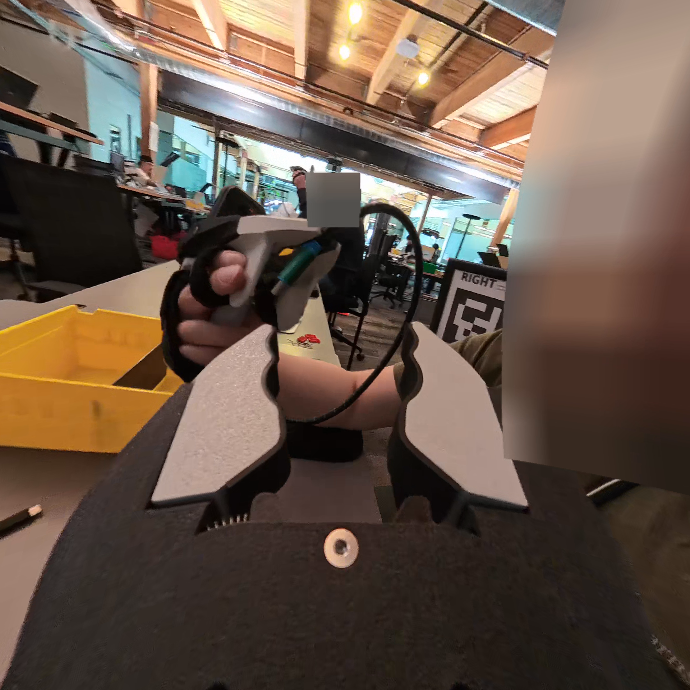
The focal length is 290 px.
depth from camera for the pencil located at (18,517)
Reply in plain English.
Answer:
It's 26.0 cm away.
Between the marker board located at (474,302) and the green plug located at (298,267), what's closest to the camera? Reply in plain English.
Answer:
The green plug is in front.
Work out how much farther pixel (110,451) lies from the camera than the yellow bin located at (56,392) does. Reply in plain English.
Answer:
Just about 4.7 cm.
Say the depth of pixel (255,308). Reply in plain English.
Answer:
Pixel (255,308) sits about 22.5 cm away.
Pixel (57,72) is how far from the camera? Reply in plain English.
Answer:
441.2 cm or so.
